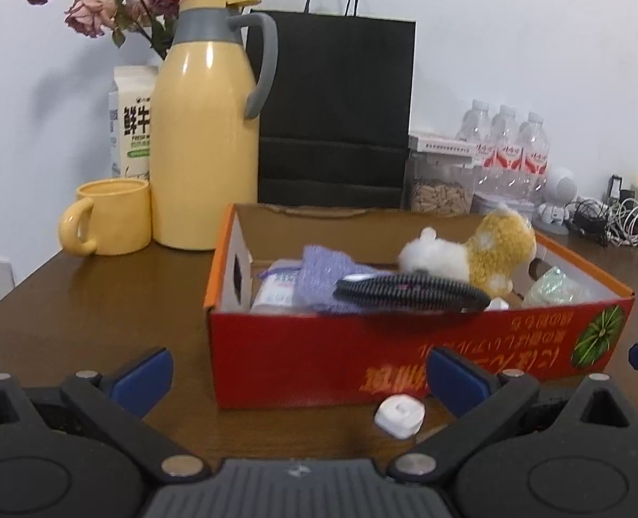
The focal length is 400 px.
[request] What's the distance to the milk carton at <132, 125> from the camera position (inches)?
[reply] ~18.9 inches
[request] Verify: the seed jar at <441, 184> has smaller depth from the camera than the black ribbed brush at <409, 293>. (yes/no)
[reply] no
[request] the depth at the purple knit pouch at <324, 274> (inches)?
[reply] ~11.8 inches
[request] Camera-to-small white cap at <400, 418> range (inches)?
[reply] ~8.6 inches
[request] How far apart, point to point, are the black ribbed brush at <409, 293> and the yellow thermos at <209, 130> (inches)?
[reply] ~12.8 inches
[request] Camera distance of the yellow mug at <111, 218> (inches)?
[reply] ~16.3 inches
